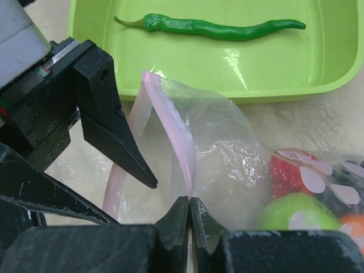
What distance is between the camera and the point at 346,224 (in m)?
0.214

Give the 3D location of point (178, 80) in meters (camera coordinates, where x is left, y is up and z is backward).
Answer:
(0.004, 0.082, -0.365)

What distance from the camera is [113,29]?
0.395m

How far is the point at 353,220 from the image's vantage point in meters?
0.217

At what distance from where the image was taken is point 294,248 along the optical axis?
0.103 feet

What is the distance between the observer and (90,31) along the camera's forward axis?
352 mm

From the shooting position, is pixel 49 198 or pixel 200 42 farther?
pixel 200 42

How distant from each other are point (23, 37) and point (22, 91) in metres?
0.049

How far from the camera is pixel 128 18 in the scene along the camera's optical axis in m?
0.403

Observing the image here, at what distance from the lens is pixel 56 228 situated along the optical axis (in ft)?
0.114

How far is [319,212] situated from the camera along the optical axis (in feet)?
0.696

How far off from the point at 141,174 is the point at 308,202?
153 mm

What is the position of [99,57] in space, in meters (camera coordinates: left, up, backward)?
(0.046, 0.044, -0.139)

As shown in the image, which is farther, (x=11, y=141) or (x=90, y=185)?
(x=90, y=185)

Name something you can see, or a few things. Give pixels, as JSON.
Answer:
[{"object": "lime-green ball", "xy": [290, 209]}, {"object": "lime-green tray", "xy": [312, 85]}, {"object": "zip-top bag", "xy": [221, 148]}]

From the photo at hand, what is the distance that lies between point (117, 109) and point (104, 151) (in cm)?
5.6

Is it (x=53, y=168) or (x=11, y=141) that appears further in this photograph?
(x=53, y=168)

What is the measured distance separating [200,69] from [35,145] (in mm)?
264
